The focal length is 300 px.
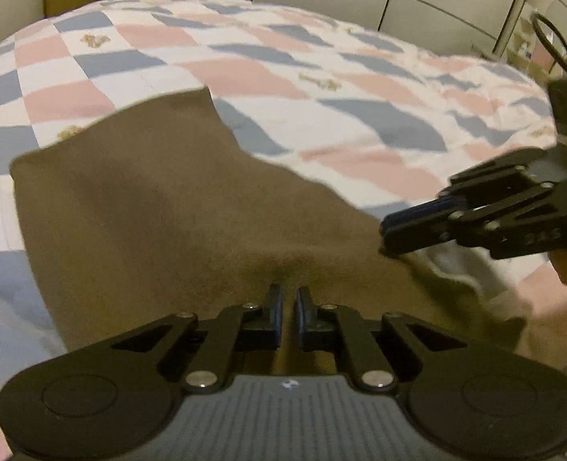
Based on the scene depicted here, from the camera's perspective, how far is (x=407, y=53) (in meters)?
0.754

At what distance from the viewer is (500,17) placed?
1.244 metres

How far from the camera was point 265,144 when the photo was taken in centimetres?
33.3

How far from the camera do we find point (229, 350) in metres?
0.075

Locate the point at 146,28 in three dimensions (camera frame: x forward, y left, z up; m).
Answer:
(0.512, 0.309, 0.446)

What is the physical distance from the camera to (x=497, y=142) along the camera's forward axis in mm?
471

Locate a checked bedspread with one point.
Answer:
[336, 84]

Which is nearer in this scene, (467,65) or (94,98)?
(94,98)

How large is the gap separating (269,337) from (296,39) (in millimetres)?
722

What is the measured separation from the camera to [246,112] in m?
0.367

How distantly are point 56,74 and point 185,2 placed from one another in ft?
2.074

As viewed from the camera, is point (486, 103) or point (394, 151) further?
point (486, 103)

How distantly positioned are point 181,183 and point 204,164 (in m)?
0.030

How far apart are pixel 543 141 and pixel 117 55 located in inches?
32.18

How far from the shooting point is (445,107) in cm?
53.1

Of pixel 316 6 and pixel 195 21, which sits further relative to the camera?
pixel 316 6

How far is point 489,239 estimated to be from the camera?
132mm

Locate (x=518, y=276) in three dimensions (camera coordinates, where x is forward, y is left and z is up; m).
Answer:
(0.261, -0.263, -0.054)
